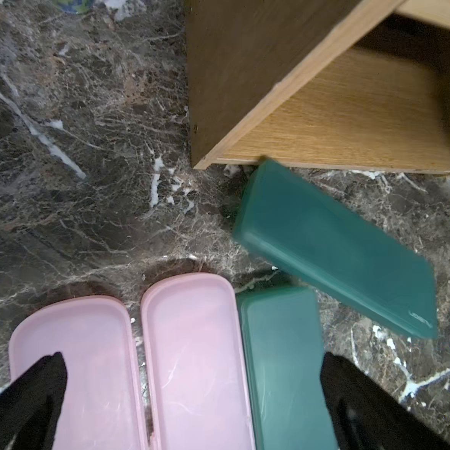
How far in the gripper's pointing direction does the green case at x=294, y=226 lie beyond the fingertips? Give it in cm. -> 10.6
